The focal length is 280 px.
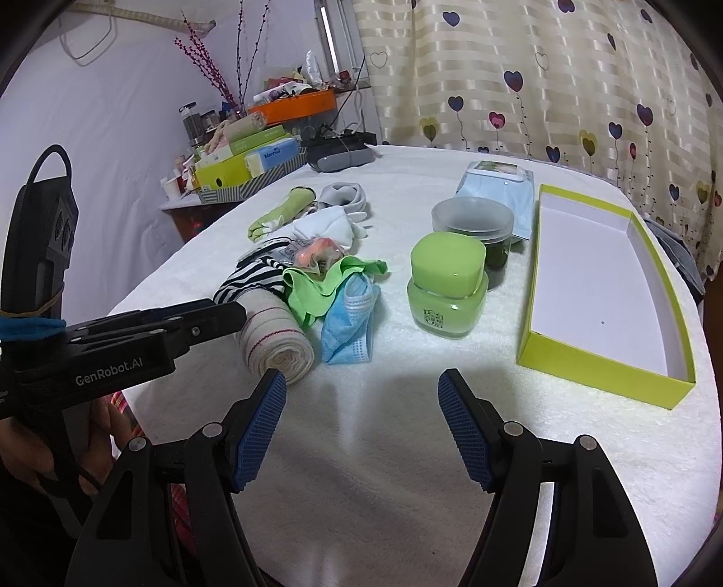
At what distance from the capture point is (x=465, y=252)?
0.546 feet

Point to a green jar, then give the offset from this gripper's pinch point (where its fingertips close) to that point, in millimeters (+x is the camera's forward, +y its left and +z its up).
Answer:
(447, 284), offset (31, -51, 48)

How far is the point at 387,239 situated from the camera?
11.93 inches

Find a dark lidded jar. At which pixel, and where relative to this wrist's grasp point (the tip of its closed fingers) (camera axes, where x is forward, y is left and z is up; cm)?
(475, 225), offset (5.9, -8.5, 9.4)

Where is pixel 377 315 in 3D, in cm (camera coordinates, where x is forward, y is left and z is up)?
(22.1, -1.5, -1.0)

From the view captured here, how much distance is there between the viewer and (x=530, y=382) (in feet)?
0.495

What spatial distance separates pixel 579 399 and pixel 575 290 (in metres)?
0.111

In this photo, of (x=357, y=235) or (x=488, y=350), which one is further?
(x=357, y=235)

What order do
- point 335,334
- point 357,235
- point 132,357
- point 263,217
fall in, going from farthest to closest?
point 263,217 → point 357,235 → point 335,334 → point 132,357

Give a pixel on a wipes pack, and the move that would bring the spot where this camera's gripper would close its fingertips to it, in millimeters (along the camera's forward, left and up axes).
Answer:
(497, 185), offset (104, -135, 152)

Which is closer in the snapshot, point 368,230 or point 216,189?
point 368,230

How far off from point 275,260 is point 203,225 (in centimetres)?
102.5

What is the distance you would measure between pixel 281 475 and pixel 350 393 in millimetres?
70

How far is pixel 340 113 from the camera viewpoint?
0.820 metres

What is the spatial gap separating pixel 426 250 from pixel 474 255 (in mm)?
31

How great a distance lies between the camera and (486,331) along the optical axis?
18.8 cm

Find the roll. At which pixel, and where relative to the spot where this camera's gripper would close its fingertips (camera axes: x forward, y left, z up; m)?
(275, 334), offset (0.030, 0.050, 0.018)

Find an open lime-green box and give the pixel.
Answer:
(601, 289)

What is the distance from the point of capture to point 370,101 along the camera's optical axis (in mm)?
756

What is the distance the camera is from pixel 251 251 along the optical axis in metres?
0.262

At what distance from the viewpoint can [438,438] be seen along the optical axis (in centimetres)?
14.0

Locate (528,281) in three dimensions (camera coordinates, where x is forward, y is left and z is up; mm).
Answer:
(216, -151, 19)
